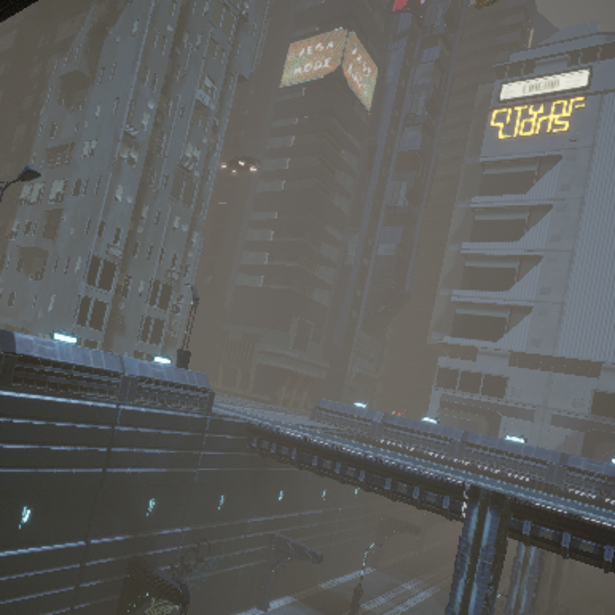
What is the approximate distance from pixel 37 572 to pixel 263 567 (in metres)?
16.9

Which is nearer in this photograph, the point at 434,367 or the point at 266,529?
the point at 266,529

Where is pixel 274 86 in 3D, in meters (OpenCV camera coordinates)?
(-4.76, -27.65, 67.28)

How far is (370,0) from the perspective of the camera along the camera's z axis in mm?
68029

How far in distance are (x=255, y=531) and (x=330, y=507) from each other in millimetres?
10450

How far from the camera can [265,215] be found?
63711 mm

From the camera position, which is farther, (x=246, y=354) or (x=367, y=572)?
(x=246, y=354)

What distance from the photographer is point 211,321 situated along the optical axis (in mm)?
60949

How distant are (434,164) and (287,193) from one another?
21.8 m

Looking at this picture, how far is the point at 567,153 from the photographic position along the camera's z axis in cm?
6527

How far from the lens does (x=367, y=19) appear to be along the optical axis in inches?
2651

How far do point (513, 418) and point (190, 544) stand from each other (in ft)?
147

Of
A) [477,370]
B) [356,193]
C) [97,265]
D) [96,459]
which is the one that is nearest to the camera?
[96,459]

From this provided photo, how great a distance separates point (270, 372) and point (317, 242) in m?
17.2

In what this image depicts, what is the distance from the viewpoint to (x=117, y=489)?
21439 mm

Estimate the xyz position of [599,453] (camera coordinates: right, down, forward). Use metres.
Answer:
(28.92, 15.06, 55.63)

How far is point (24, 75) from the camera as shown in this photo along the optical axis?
151 feet

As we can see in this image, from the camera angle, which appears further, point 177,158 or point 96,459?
point 177,158

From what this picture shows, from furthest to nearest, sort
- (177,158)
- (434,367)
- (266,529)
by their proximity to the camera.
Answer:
(434,367)
(177,158)
(266,529)

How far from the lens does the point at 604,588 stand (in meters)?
61.2

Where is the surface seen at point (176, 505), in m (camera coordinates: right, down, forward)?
(-6.82, 10.23, 24.73)

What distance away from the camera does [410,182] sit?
2699 inches

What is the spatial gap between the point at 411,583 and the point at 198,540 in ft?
86.8
